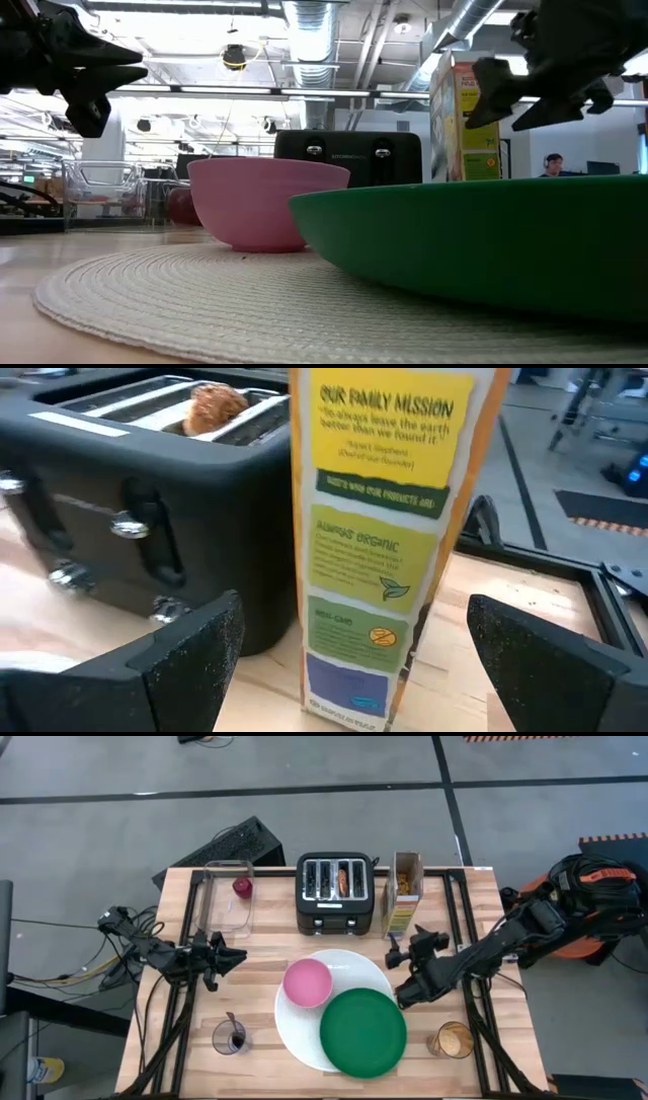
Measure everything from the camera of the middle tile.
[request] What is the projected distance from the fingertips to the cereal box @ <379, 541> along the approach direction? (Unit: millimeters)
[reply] 25 millimetres
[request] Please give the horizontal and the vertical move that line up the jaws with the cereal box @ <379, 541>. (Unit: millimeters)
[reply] right: 10 millimetres, then up: 15 millimetres
